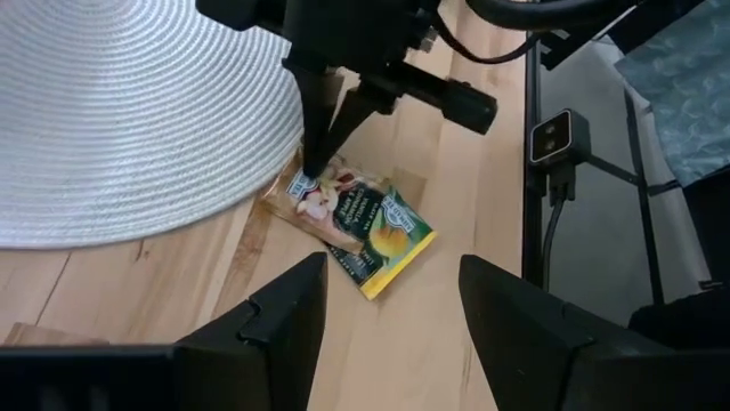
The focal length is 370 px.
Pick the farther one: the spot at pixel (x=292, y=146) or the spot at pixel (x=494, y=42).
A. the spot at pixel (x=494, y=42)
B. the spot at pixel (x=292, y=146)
A

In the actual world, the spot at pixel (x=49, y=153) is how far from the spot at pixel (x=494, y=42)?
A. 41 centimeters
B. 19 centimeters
A

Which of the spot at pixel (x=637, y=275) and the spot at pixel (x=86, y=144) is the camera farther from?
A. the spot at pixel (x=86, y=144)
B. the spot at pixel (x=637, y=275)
B

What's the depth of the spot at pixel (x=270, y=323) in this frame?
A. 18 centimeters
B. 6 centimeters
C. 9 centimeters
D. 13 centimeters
B

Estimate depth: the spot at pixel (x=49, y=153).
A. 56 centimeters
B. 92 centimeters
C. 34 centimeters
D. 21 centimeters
D

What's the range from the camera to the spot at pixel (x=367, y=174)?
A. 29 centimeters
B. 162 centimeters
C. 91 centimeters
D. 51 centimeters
A

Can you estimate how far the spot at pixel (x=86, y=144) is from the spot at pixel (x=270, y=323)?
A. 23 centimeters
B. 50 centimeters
A

